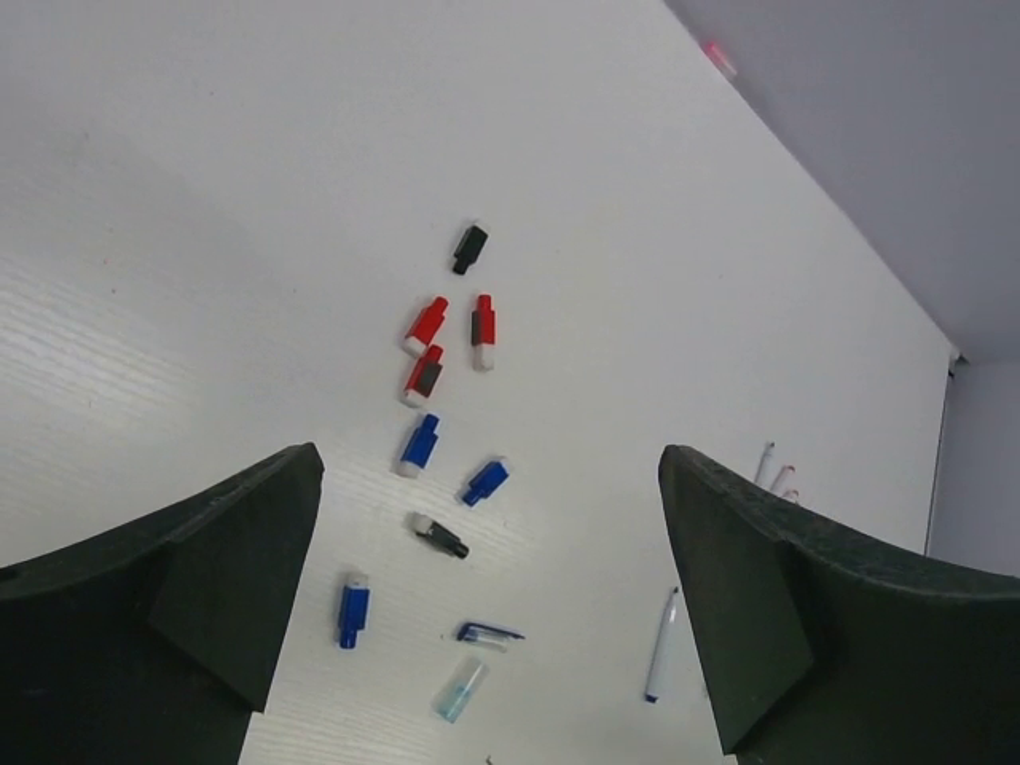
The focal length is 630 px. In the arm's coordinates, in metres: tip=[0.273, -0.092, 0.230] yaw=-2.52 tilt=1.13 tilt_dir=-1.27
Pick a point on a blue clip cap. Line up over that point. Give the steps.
Blue clip cap: at (353, 622)
Where the gripper would land: (271, 472)
Error right in the image ≈ 0.046 m
Error up in the image ≈ -0.082 m
Image right, in the arm's axes = (cos(yaw), sin(yaw)) = (cos(-2.52), sin(-2.52)) = (-0.813, -0.582)
Image up, in the arm's axes = (-sin(yaw), cos(yaw)) = (0.582, -0.813)
Move = error right × image right + error up × image up = 0.046 × (-0.813, -0.582) + (-0.082) × (0.582, -0.813) = (-0.085, 0.040) m
New position = tip + move = (0.273, -0.092) + (-0.085, 0.040) = (0.188, -0.052) m
Distance to move = √((-0.085)² + 0.040²) = 0.094 m
Already lined up (within 0.02 m)? 0.094 ≥ 0.02, so no
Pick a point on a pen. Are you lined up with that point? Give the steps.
Pen: at (660, 660)
Where the gripper would land: (271, 472)
Error right in the image ≈ 0.297 m
Error up in the image ≈ -0.145 m
Image right, in the arm's axes = (cos(yaw), sin(yaw)) = (cos(-2.52), sin(-2.52)) = (-0.813, -0.582)
Image up, in the arm's axes = (-sin(yaw), cos(yaw)) = (0.582, -0.813)
Move = error right × image right + error up × image up = 0.297 × (-0.813, -0.582) + (-0.145) × (0.582, -0.813) = (-0.326, -0.055) m
New position = tip + move = (0.273, -0.092) + (-0.326, -0.055) = (-0.053, -0.147) m
Distance to move = √((-0.326)² + (-0.055)²) = 0.331 m
Lined up (within 0.02 m)? 0.331 ≥ 0.02, so no
